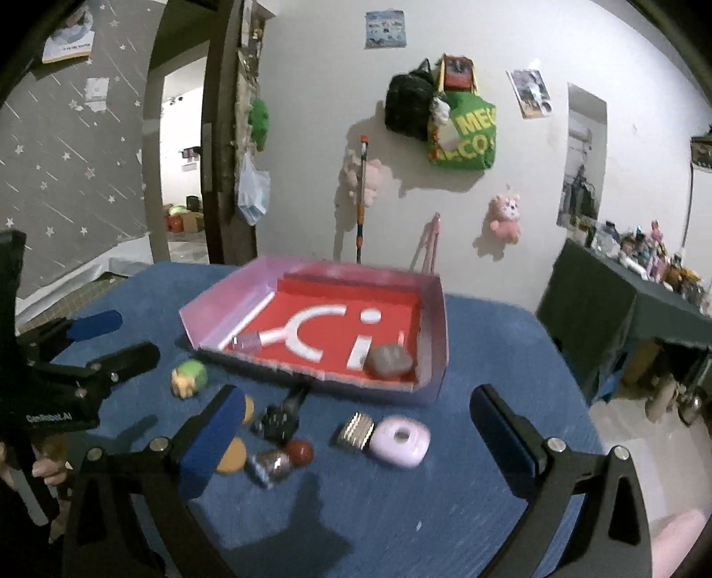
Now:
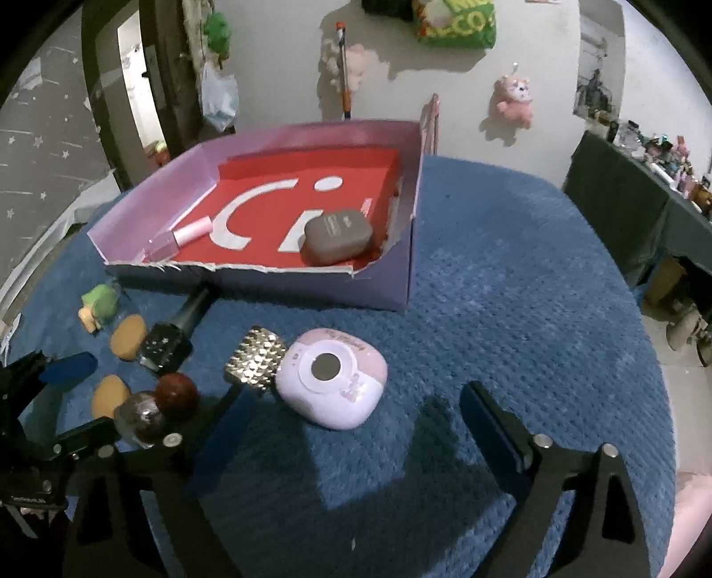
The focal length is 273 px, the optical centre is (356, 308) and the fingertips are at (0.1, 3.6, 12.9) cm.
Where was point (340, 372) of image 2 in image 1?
[409, 438]
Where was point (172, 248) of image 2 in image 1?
[259, 348]
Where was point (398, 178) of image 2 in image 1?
[420, 315]
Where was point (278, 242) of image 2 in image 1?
[345, 359]
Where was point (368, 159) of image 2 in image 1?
[397, 298]
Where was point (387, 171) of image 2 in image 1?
[412, 310]
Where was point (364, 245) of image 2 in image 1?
[408, 370]
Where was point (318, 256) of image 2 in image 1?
[380, 375]
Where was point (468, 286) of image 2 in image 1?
[466, 395]
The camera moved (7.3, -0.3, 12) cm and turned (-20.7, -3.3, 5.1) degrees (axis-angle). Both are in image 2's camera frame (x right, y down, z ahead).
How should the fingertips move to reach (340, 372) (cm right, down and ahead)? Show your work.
Match in image 1: (409, 438)
Lens distortion: too large to triangulate
Depth ≈ 11.8 cm
Right of the camera = (x - centre x) · depth / focal length = (340 - 356) · 11.8 / 273 = -0.7 cm
Down from the camera = (y - centre y) · depth / focal length = (372 - 308) · 11.8 / 273 = 2.8 cm
Offset = (right, down, depth) - fingertips = (-0.7, 2.8, 11.8) - (0.1, 3.6, 12.9) = (-0.8, -0.8, -1.1) cm
Between the fingers? maybe
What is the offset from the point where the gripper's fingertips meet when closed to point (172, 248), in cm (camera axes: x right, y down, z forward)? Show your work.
Match in image 1: (259, 348)
Lens distortion: too large to triangulate
Depth ≈ 22.0 cm
Right of the camera ≈ -18.1 cm
Down from the camera ≈ -5.9 cm
Offset = (right, down, depth) - fingertips = (-18.1, -5.9, 22.0) - (0.1, 3.6, 12.9) = (-18.2, -9.5, 9.1) cm
Between the fingers? no
